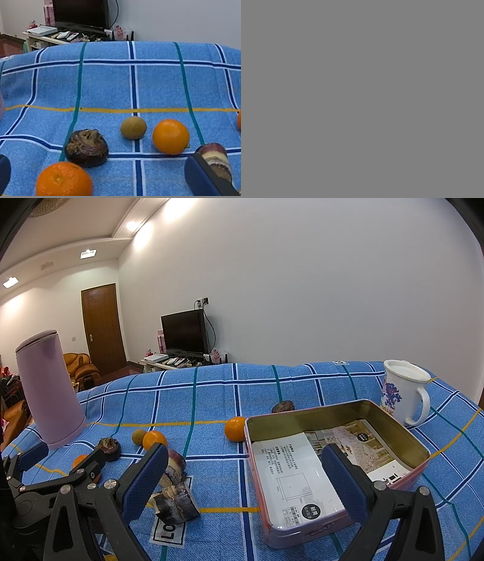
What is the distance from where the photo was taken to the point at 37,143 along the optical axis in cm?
21.2

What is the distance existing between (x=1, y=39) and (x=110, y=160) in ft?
14.756

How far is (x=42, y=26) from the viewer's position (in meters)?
2.173

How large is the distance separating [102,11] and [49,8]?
2.818 ft

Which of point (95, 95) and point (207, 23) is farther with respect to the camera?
point (207, 23)

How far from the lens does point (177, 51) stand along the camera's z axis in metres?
0.331

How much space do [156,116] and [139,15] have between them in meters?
1.462

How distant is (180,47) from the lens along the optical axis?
13.23 inches

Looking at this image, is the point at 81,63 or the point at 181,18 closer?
the point at 81,63

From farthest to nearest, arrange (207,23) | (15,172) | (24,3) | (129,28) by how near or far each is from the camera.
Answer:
(24,3) > (129,28) > (207,23) > (15,172)

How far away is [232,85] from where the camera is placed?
306mm

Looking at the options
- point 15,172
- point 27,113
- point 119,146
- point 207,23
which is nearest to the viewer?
point 15,172

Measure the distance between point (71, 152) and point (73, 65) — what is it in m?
0.165

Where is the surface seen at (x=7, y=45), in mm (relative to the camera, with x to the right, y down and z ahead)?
(-2062, -985, 3384)

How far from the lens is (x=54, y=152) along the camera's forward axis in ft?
0.695

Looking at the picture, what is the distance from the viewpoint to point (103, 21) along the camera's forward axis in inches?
65.74

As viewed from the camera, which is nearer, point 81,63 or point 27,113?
point 27,113

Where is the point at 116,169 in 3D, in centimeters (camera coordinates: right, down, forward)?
(-0.3, 7.2, 20.1)

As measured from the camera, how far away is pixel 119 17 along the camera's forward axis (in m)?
1.714

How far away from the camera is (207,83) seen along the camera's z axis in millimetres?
305

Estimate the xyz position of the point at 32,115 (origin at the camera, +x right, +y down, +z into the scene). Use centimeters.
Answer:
(-11.7, 2.4, 26.2)

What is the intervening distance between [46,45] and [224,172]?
7.006 ft

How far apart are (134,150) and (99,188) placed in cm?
6.3
